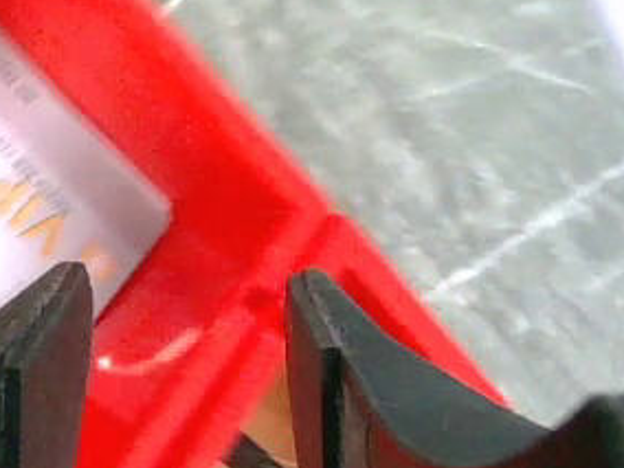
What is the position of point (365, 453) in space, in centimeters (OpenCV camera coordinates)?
(0.4, 1.9, 7.5)

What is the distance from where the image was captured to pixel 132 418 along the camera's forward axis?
0.210 meters

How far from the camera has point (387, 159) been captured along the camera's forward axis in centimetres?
35.1

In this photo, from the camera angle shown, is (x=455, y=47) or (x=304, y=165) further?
(x=455, y=47)

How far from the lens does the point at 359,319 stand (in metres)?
0.117

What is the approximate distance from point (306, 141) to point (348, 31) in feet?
0.161

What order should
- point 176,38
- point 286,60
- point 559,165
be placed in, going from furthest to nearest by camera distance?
1. point 559,165
2. point 286,60
3. point 176,38

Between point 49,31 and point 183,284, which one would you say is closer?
point 49,31

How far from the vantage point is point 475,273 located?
38.1 centimetres

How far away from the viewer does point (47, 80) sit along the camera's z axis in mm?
242

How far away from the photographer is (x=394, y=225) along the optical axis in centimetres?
35.2

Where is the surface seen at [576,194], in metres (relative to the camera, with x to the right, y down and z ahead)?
(0.124, -0.019, 0.423)

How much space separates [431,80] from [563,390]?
15.8 centimetres

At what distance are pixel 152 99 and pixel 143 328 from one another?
6.5cm

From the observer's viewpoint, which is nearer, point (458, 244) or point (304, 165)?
point (304, 165)

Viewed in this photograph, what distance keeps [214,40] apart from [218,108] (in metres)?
0.097

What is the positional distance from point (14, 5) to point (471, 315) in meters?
0.237

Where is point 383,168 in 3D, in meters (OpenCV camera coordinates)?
(0.028, -0.027, 0.349)

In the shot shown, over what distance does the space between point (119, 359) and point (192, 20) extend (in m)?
0.124

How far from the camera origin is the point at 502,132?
15.42 inches

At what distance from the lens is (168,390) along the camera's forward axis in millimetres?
207

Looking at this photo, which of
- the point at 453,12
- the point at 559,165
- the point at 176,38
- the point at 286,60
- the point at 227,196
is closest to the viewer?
the point at 176,38

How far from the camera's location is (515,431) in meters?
0.079
